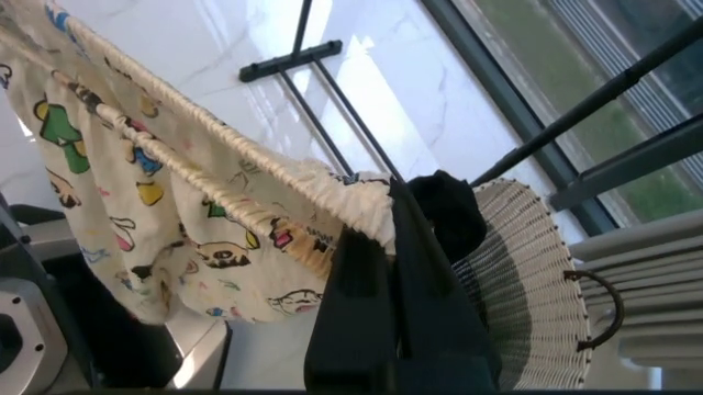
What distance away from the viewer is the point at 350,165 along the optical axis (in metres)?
1.169

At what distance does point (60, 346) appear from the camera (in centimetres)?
39.8

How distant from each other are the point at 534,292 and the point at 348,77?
93.3cm

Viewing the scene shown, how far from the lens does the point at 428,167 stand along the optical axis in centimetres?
126.5

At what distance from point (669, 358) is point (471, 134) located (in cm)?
95.6

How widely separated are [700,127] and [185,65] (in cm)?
146.9

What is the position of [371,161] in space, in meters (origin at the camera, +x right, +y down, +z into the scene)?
(0.073, -0.122, 1.203)

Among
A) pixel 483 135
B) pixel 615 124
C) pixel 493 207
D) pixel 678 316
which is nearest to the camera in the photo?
pixel 493 207

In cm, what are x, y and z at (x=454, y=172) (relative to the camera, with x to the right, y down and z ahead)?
(37.8, -9.1, 129.2)

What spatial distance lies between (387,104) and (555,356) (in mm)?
942

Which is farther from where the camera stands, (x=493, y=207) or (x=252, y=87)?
(x=252, y=87)

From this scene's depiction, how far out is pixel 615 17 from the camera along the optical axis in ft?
3.538

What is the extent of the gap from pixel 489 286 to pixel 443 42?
42.80 inches

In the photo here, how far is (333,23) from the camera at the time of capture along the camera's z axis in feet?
4.510

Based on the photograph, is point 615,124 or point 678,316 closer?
point 678,316

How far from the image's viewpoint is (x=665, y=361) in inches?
43.36

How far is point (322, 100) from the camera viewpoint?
4.040 feet

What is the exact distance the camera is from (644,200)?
3.913ft

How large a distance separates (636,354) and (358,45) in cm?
145.4

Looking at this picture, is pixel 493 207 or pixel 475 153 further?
pixel 475 153

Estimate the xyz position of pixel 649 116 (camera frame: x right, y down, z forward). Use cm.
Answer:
(95.3, -25.8, 111.3)

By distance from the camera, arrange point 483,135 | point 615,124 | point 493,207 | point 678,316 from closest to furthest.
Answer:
point 493,207 < point 678,316 < point 615,124 < point 483,135

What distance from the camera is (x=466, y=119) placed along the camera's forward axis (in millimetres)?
1408
